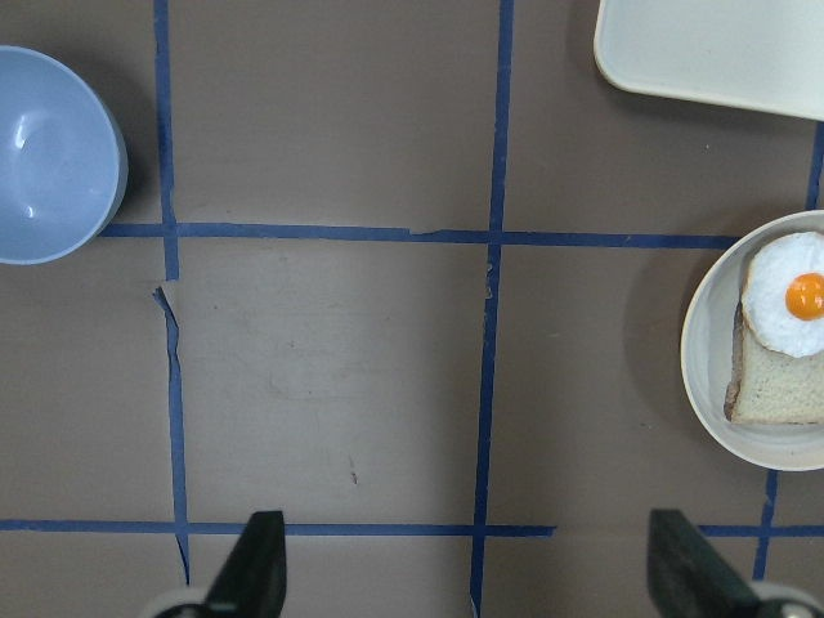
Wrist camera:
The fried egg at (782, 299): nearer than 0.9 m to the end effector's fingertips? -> Yes.
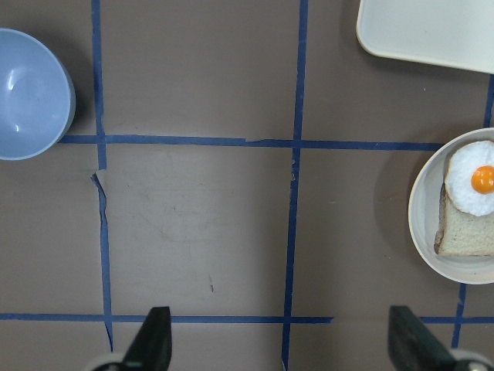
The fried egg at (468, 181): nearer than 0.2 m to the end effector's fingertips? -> No.
